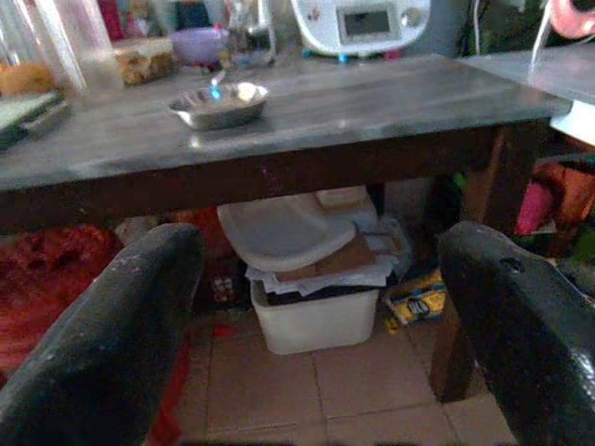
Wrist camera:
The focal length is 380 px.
For the white bin at pixel (317, 317) and point (41, 186), whose distance to the camera is larger?
the white bin at pixel (317, 317)
Between the white bin at pixel (317, 317) and point (215, 130), how far is it?
61.2cm
Tell me the distance between point (257, 17) and point (571, 194).
89.8cm
